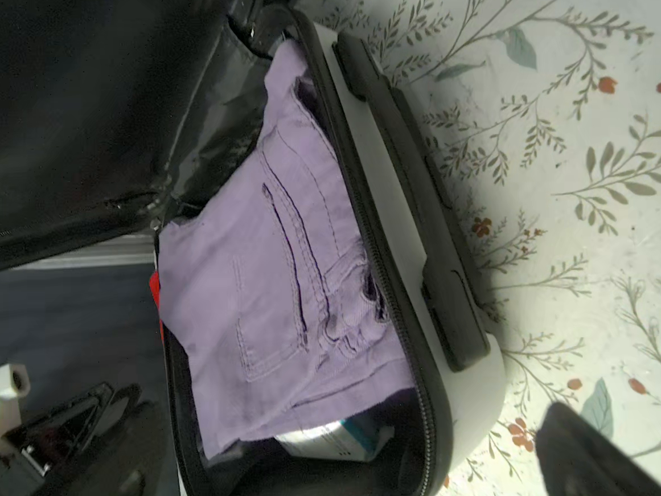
[INFO] extra depth of the spot at (x=118, y=15) over the spot at (x=114, y=476): 18.2 cm
[INFO] lens-to-spot at (x=627, y=58) distance: 18.8 cm
[INFO] estimated depth of the spot at (x=530, y=81): 22.9 cm
[INFO] the spot at (x=652, y=12) depth (from camera): 17.8 cm
